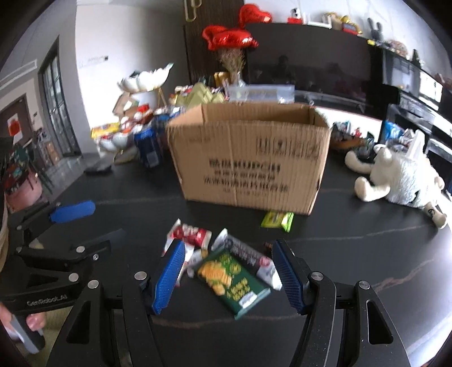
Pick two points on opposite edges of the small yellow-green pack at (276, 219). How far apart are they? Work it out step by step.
Real size: about 4.7 cm
Edge pixels: (263, 217), (292, 222)
Size in the image = sqrt((292 - 263)^2 + (222 - 217)^2) = 29 px
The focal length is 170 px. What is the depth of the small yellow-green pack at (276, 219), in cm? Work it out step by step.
Depth = focal length * real size / size in the image = 170 * 4.7 / 29 = 27.6 cm
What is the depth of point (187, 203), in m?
0.32
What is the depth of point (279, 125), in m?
0.19
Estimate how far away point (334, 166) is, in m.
0.38
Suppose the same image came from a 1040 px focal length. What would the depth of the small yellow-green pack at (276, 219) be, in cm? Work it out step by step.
Depth = focal length * real size / size in the image = 1040 * 4.7 / 29 = 168.6 cm
